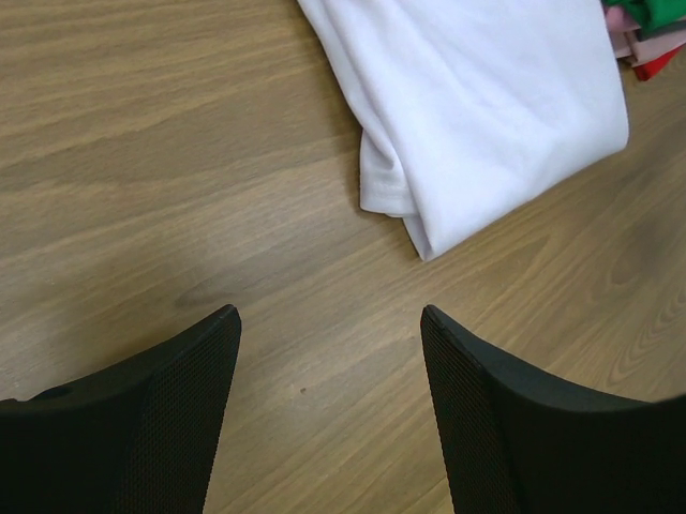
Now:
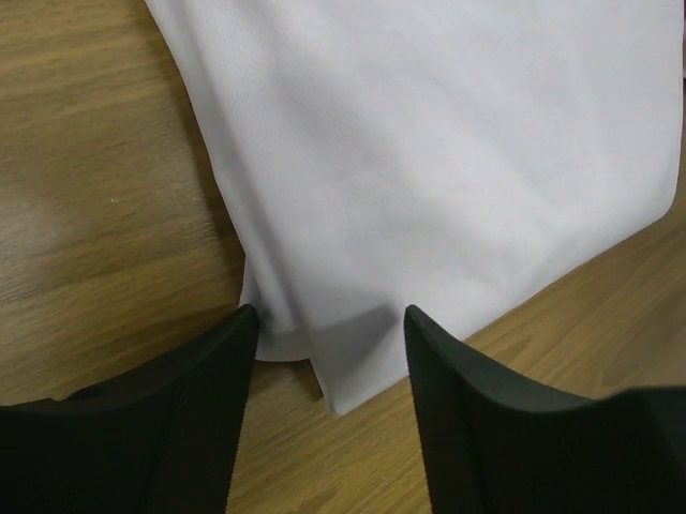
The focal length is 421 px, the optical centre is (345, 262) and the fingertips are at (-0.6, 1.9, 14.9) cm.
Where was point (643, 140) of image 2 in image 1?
[593, 89]
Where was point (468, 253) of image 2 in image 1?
[496, 149]
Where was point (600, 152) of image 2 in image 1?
[565, 95]
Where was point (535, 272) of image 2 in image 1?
[541, 165]
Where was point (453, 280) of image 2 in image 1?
[491, 165]
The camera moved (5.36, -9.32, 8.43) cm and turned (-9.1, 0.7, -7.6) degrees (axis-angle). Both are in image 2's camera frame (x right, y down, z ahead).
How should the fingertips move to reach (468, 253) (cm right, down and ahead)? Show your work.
Same point in image 1: (496, 149)
Lens distortion: small
With the camera's turn undone = (496, 149) rotated by (9.1, -0.7, 7.6) degrees = (517, 97)
Disparity in y = 97 - 253 = -156 px
Pixels from centre = 97 - 262 = -165 px
Depth = (focal length * move down - pixels from centre * move ahead) / disparity = (421 * (-9.32) - (-165) * 8.43) / (-156) = (-3923.72 - (-1390.95)) / (-156) = -2532.77 / (-156) = 16.2 cm
Right of the camera = (x - centre x) * depth / focal length = (468 - 345) * 16.2 / 421 = 4.7 cm
Down from the camera = (y - centre y) * depth / focal length = (253 - 262) * 16.2 / 421 = -0.3 cm
Offset = (right, down, depth) - fingertips = (4.7, -0.3, 16.2) - (-0.6, 1.9, 14.9) = (5.3, -2.2, 1.3) cm
Is that point where the fingertips would close? no
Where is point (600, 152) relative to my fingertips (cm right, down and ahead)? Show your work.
Same point in image 1: (565, 95)
Lens distortion: small
With the camera's turn undone = (565, 95) rotated by (9.1, -0.7, 7.6) degrees = (601, 47)
Disparity in y = 47 - 152 = -105 px
Pixels from centre = 47 - 262 = -215 px
Depth = (focal length * move down - pixels from centre * move ahead) / disparity = (421 * (-9.32) - (-215) * 8.43) / (-105) = (-3923.72 - (-1812.45)) / (-105) = -2111.27 / (-105) = 20.1 cm
Right of the camera = (x - centre x) * depth / focal length = (600 - 345) * 20.1 / 421 = 12.2 cm
Down from the camera = (y - centre y) * depth / focal length = (152 - 262) * 20.1 / 421 = -5.3 cm
Offset = (right, down, depth) - fingertips = (12.2, -5.3, 20.1) - (-0.6, 1.9, 14.9) = (12.8, -7.2, 5.2) cm
Is that point where the fingertips would close? no
